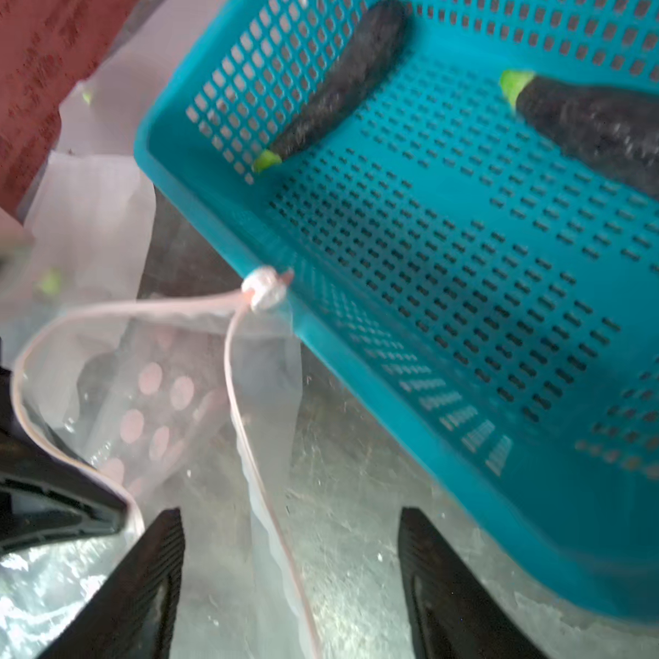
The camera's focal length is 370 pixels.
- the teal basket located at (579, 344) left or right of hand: Right
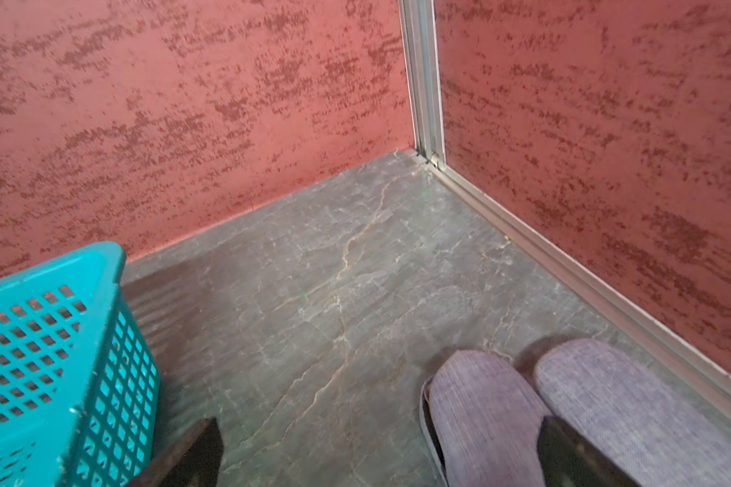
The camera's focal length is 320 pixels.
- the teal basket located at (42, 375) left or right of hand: Left
